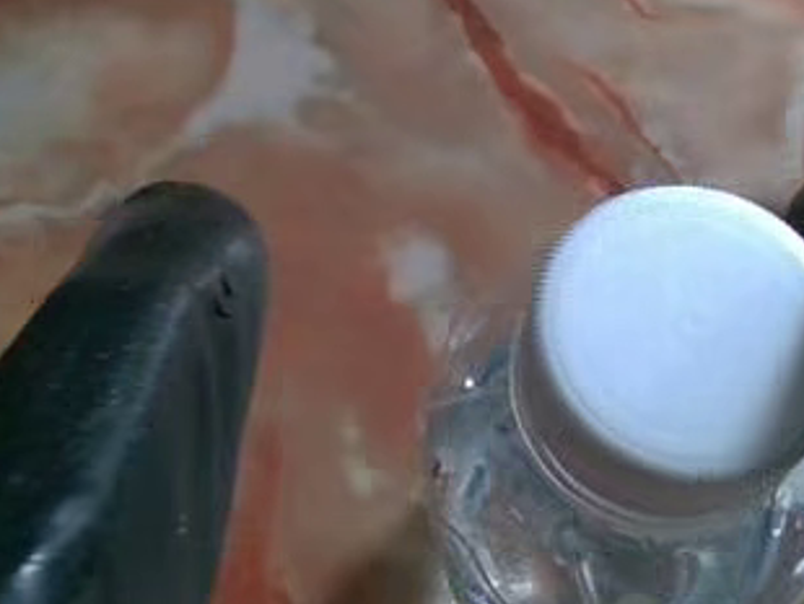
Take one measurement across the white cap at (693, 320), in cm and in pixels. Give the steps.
Real span ≈ 2.9 cm
Edges: (646, 513), (725, 194)
Span in pixels = sqrt((725 - 646)^2 + (513 - 194)^2) = 329 px
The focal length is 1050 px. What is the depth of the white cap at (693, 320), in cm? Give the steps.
Distance = focal length * real span / span in pixels = 1050 * 2.9 / 329 = 9.3 cm
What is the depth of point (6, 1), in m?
0.265
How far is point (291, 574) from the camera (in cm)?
20.6
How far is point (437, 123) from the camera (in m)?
0.250
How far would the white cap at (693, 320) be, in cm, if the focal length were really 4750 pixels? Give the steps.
Distance = focal length * real span / span in pixels = 4750 * 2.9 / 329 = 41.9 cm
